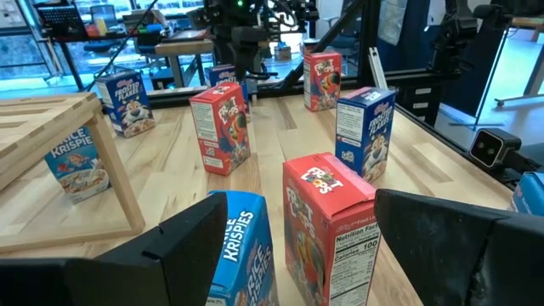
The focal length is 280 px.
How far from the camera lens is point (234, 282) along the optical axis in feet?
0.428

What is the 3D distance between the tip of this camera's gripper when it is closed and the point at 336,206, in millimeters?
68

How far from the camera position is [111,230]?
0.332 meters

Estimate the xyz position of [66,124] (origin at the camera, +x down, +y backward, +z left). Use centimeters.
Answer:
(-2.5, -21.7, 16.6)

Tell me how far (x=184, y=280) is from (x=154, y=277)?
1.5 cm

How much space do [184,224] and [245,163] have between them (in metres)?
0.393

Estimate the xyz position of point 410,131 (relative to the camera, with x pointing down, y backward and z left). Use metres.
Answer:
(-0.047, -0.540, -0.269)

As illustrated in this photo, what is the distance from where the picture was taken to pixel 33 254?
0.323 m

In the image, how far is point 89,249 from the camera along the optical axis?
0.321m

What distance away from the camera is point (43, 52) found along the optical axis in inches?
136.61

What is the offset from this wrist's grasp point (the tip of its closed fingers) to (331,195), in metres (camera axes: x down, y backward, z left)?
(0.007, -0.070, -0.027)

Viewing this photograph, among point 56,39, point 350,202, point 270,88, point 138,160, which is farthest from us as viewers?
point 56,39

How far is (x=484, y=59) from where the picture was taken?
2511mm

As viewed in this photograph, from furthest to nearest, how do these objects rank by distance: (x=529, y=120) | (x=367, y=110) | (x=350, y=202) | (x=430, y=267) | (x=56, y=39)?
1. (x=56, y=39)
2. (x=529, y=120)
3. (x=367, y=110)
4. (x=350, y=202)
5. (x=430, y=267)

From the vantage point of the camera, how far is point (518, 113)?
8.693ft

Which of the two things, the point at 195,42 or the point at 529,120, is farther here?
the point at 529,120

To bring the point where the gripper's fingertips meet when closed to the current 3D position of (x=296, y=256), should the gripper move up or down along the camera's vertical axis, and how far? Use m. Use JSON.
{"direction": "down", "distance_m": 0.069}

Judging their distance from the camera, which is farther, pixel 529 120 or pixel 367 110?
pixel 529 120

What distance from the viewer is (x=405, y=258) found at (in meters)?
0.085

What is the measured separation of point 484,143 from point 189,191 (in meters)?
0.455

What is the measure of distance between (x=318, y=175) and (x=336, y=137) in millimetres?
185

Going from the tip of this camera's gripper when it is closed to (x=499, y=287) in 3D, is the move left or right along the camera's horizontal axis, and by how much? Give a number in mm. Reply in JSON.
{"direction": "right", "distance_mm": 34}

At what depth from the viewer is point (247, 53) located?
504 millimetres

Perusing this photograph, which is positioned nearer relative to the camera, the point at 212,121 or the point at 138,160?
the point at 212,121

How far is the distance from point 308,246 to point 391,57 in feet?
12.986

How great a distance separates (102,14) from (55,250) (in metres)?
3.853

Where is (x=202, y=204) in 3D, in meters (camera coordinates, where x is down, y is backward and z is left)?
(0.017, -0.093, 0.024)
